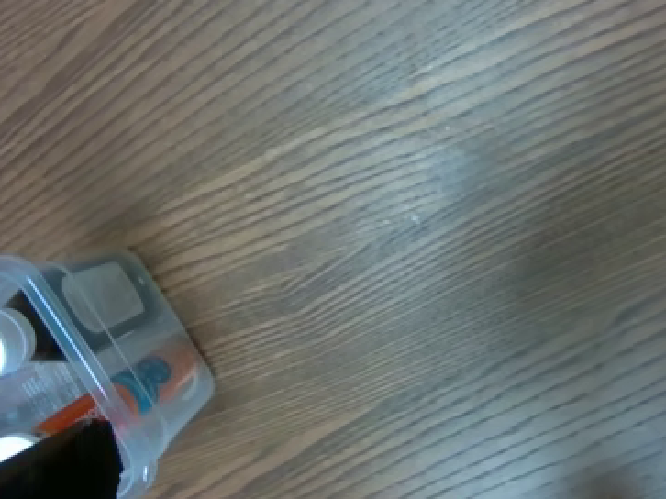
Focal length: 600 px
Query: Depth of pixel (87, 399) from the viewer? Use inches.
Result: approx. 12.1 in
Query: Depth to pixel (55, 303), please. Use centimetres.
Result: approx. 29.8 cm
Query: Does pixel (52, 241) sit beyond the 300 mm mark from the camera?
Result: yep
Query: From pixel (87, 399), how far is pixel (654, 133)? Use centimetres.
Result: approx. 31.8 cm
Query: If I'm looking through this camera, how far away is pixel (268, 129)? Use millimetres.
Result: approx. 351 mm
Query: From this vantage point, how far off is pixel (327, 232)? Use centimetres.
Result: approx. 35.3 cm
